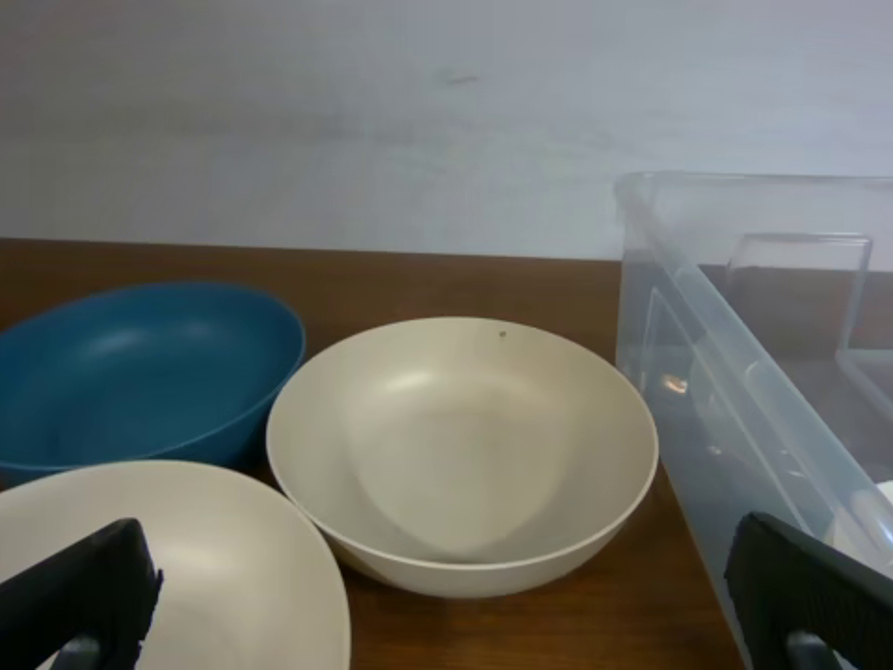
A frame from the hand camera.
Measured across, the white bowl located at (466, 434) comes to 18.8 cm.
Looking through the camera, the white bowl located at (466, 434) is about 38.0 cm away.
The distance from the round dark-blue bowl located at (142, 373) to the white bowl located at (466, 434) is 23.8 cm.
